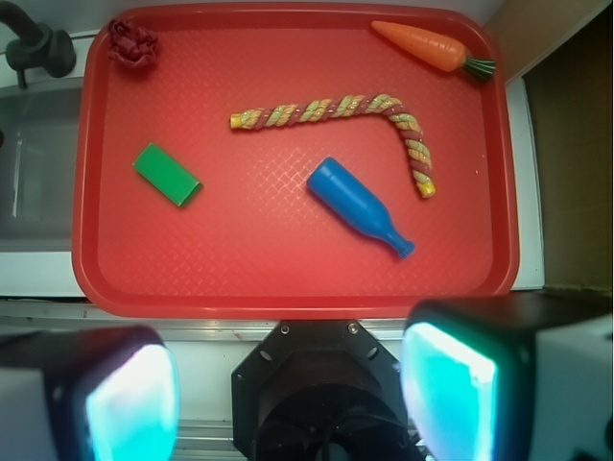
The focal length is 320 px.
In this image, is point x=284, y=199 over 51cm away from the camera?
Nope
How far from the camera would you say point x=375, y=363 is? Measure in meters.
0.272m
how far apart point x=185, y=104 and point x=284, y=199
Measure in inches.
5.1in
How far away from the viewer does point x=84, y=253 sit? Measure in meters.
0.276m
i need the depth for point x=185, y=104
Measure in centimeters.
29.1cm
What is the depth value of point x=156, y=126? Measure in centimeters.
29.0cm
